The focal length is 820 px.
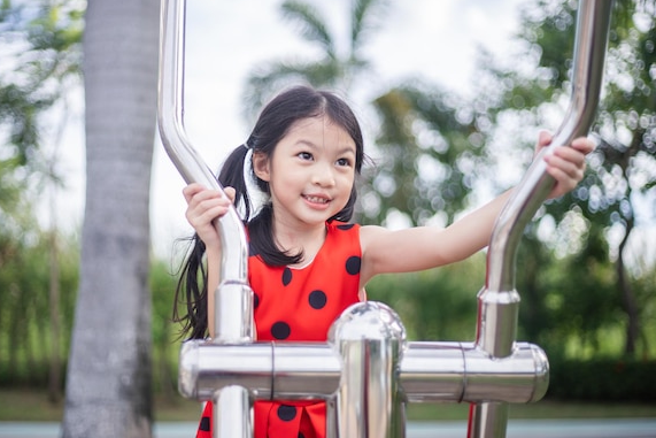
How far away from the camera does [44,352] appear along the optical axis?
54.1 ft

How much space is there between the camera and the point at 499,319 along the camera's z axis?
0.99m

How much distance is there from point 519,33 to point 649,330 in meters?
7.34

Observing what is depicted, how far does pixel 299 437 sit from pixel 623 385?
1625 cm

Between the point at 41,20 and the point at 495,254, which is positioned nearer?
the point at 495,254

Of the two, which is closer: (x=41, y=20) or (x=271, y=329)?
(x=271, y=329)

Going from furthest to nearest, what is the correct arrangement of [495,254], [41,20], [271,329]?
[41,20] → [271,329] → [495,254]

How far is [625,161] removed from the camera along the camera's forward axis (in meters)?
14.3

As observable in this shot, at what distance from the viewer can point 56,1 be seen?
1246cm

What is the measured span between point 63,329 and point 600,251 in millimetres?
10499

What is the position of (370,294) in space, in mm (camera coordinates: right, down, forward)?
(870, 1553, 16797)

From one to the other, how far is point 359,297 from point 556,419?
551 inches

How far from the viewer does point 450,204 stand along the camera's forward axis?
16.7 m

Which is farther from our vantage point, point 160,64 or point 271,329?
point 271,329

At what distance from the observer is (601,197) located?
14.8 metres

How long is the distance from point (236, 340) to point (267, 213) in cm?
87

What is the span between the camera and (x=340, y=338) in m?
0.96

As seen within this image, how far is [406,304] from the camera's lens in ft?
57.6

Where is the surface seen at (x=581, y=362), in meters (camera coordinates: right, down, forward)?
(5.13, 2.90, 16.62)

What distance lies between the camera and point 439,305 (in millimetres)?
17458

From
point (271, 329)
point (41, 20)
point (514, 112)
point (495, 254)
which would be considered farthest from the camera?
point (514, 112)

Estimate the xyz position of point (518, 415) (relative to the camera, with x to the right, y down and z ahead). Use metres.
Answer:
(3.68, 3.79, 15.85)

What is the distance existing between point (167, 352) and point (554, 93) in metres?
8.87
